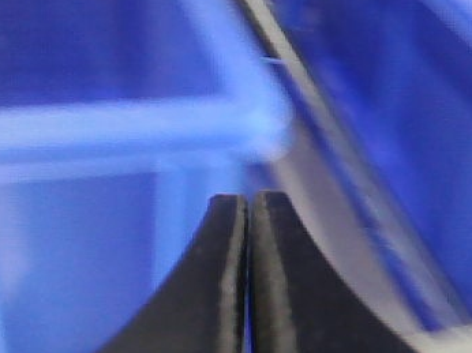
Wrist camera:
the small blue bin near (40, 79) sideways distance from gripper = Left 15.8 cm.
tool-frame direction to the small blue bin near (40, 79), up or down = Down.
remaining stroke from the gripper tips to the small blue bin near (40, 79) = 39.6 cm.
